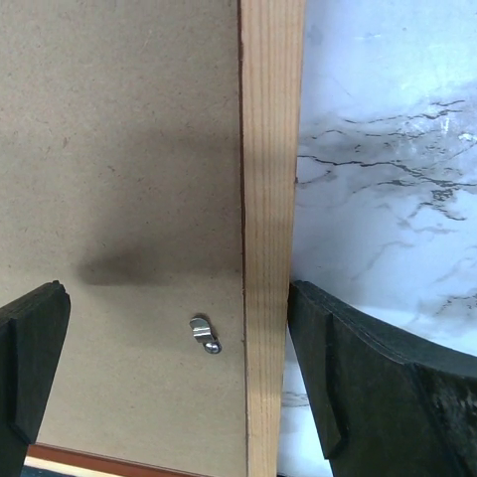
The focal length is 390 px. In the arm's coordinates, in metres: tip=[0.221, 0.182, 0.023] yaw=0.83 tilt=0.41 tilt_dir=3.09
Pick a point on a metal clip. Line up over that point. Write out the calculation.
Metal clip: pixel (202, 330)
Where the gripper would land: (180, 284)
Error right in the picture ~ 0.009 m
Error up in the picture ~ -0.022 m
Picture right, in the arm's axes = (cos(yaw), sin(yaw)) = (cos(0.83), sin(0.83)) = (0.675, 0.738)
Picture up, in the arm's axes = (-sin(yaw), cos(yaw)) = (-0.738, 0.675)
Move = error right * picture right + error up * picture up = 0.009 * (0.675, 0.738) + (-0.022) * (-0.738, 0.675) = (0.022, -0.008) m
New position = tip + move = (0.221, 0.182) + (0.022, -0.008) = (0.243, 0.174) m
Distance to move = sqrt(0.022**2 + (-0.008)**2) = 0.023 m
Lined up before moving (within 0.02 m)? 0.023 >= 0.02, so no
